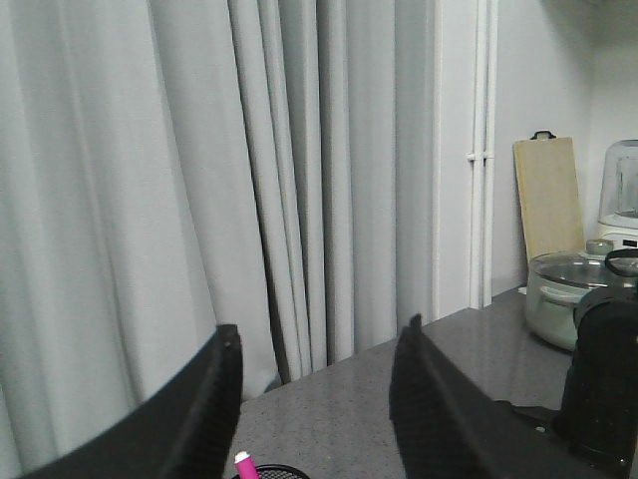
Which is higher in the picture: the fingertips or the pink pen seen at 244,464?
The fingertips.
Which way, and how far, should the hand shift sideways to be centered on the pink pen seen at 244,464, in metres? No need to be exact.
Left by 0.06 metres.
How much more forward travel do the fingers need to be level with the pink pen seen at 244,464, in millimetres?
About 202 millimetres.
